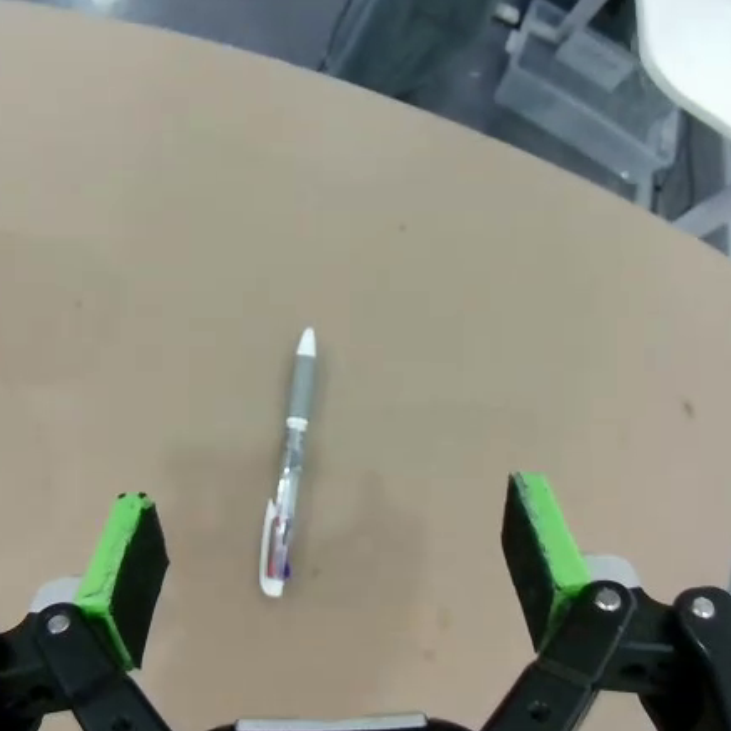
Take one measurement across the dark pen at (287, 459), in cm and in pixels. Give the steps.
Actual span ~ 14.2 cm
Edges: (271, 596), (304, 330)
Span in the image = sqrt((304 - 271)**2 + (596 - 330)**2) = 268 px
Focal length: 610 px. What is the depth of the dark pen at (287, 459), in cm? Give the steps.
Distance from the camera = focal length * actual span / span in the image = 610 * 14.2 / 268 = 32.3 cm
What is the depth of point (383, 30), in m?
1.020
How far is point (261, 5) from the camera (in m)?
1.476
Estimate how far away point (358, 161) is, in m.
0.369
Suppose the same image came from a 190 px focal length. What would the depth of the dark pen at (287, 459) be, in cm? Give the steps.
Distance from the camera = focal length * actual span / span in the image = 190 * 14.2 / 268 = 10.1 cm
